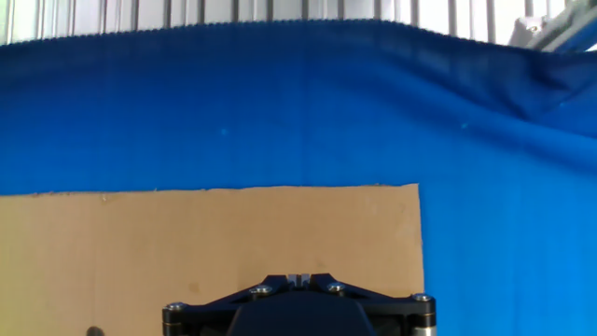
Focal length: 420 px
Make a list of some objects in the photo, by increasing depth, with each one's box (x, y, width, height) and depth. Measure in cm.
blue cloth: [0, 21, 597, 315]; 43.6 cm
brown cardboard sheet: [0, 185, 423, 151]; 46.0 cm

